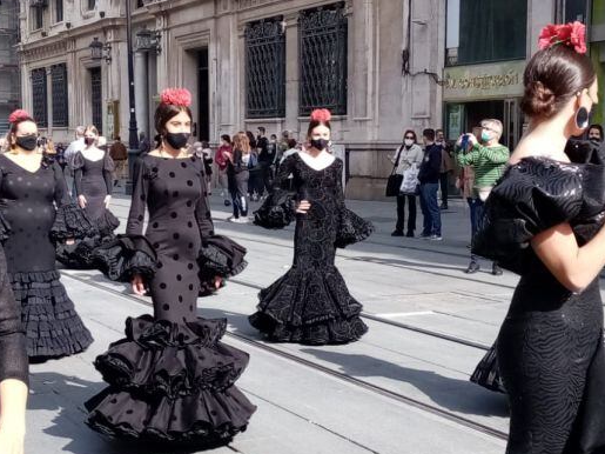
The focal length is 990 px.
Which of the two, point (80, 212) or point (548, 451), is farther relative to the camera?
point (80, 212)

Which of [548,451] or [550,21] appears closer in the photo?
[548,451]

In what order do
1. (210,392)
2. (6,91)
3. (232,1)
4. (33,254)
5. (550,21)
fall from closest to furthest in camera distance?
1. (210,392)
2. (33,254)
3. (550,21)
4. (232,1)
5. (6,91)

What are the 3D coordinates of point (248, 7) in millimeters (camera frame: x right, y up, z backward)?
(-1685, 6750, -30777)

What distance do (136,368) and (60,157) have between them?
25851 millimetres

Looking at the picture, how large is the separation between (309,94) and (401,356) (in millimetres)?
20969

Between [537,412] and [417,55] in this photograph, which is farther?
[417,55]

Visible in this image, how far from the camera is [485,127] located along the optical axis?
12.0 m

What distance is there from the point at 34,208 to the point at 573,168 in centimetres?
570

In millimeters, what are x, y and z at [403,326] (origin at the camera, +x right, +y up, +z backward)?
(903, -899, -9111)

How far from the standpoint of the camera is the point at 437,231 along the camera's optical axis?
1676 cm

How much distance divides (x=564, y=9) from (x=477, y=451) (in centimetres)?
1667

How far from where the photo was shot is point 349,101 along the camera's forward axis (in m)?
26.3

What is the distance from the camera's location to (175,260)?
20.1ft

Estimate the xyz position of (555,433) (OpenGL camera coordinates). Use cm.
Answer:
(74, -61, -301)

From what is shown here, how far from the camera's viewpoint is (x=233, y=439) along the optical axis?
5653 mm

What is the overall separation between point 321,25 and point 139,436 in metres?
23.1

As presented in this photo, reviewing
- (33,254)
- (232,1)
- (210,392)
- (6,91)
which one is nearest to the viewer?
(210,392)

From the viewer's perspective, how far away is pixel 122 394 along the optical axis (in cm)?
544

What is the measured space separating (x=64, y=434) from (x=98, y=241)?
5.54ft

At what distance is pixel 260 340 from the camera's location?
8671 millimetres

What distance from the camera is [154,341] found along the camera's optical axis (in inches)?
220

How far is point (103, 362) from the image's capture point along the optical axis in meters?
5.43
